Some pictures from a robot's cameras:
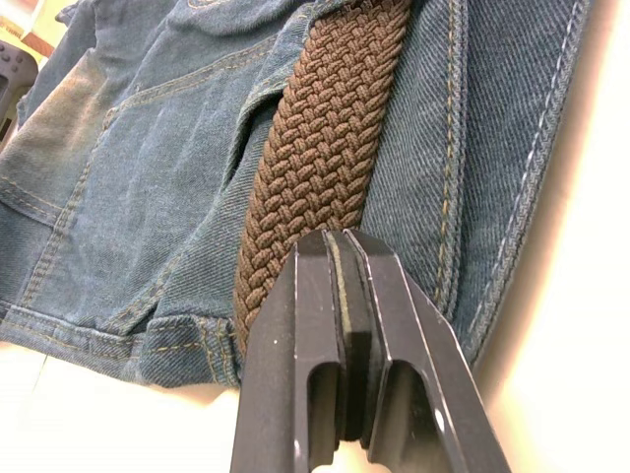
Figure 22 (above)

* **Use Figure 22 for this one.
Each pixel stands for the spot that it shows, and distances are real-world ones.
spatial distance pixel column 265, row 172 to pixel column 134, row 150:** 6 inches.
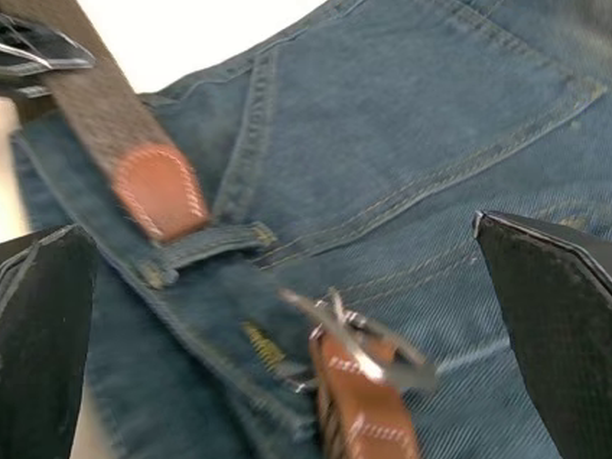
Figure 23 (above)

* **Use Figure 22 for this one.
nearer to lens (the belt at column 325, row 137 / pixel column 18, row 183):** The belt at column 325, row 137.
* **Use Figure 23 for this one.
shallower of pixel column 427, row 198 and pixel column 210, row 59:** Pixel column 427, row 198.
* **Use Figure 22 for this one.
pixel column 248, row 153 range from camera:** 5 inches.
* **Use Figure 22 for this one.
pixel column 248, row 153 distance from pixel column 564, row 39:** 4 inches.
